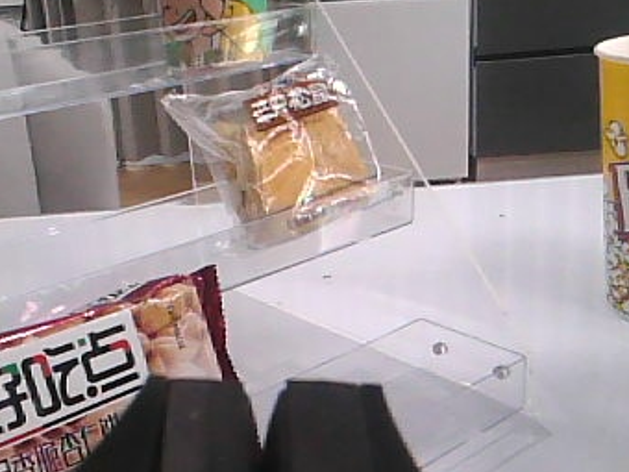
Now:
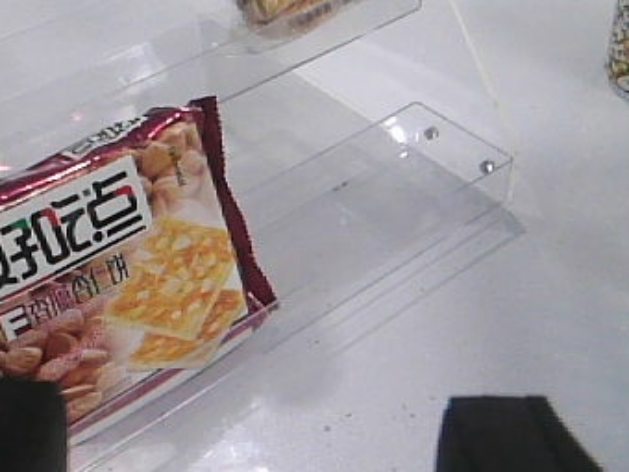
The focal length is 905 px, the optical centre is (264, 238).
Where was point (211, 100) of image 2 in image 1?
[211, 269]
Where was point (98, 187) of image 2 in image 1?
[94, 338]
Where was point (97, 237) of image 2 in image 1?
[90, 392]
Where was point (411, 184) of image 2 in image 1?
[425, 399]
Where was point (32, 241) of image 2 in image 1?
[22, 389]
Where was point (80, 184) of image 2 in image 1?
[76, 332]
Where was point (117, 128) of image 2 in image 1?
[116, 293]
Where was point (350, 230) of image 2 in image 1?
hidden
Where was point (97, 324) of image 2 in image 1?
out of view
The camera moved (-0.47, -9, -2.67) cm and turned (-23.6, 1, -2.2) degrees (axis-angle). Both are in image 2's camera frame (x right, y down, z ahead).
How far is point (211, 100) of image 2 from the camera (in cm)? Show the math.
In image 1: (211, 269)
Lens distortion: small
Without the rotation = (211, 269) rotated by (23.6, -1, 2.2) degrees = (197, -124)
Parallax in y = -124 - 100 = -224 px
Pixels from centre = -124 - 238 = -362 px
Depth = (focal length * move down - pixels from centre * move ahead) / parallax = (905 * (-9) - (-362) * (-2.67)) / (-224) = (-8145 - 966.54) / (-224) = -9111.54 / (-224) = 40.7 cm
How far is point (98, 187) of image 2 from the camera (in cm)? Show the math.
In image 1: (94, 338)
Lens distortion: small
Without the rotation = (94, 338) rotated by (23.6, -1, 2.2) degrees = (73, -51)
Parallax in y = -51 - 187 = -238 px
Pixels from centre = -51 - 238 = -289 px
Depth = (focal length * move down - pixels from centre * move ahead) / parallax = (905 * (-9) - (-289) * (-2.67)) / (-238) = (-8145 - 771.63) / (-238) = -8916.63 / (-238) = 37.5 cm
